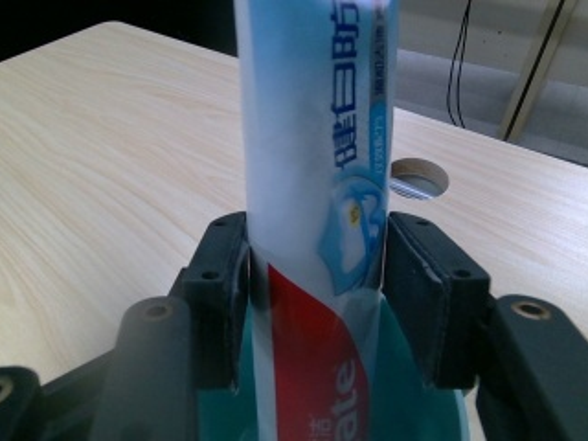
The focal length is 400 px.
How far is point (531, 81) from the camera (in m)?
1.225
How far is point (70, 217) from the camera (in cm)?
30.9
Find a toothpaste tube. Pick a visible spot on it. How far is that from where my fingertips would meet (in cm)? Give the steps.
Where the fingertips would meet: at (313, 243), depth ≈ 11.2 cm
Toothpaste tube: at (316, 43), depth ≈ 7.1 cm
Forward = object depth - fingertip depth = 7.1 - 11.2 = -4.1 cm
Right of the fingertips ≈ -0.3 cm
Down from the fingertips ≈ -3.8 cm
Straight-line distance = √(forward² + right² + down²) = √((-4.1)² + (-0.3)² + (-3.8)²) = 5.6 cm
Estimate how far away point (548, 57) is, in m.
1.153
